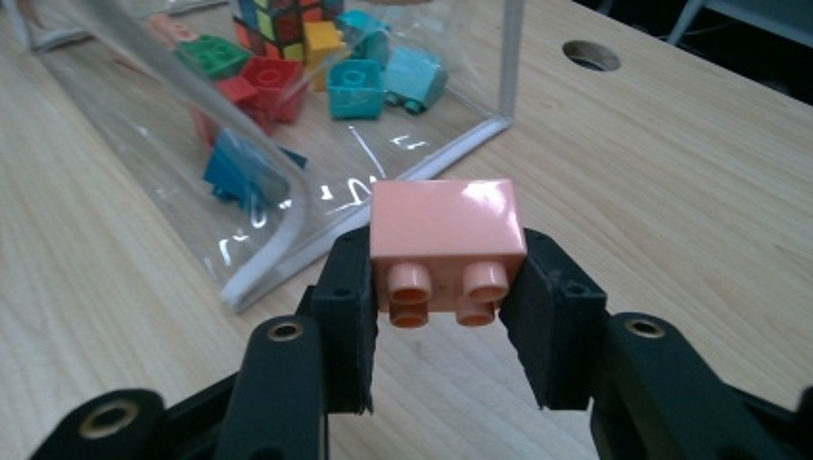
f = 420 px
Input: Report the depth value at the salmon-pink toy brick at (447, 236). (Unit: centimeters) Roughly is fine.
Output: About 9 cm.
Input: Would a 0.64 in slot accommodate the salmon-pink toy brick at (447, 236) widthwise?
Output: No.
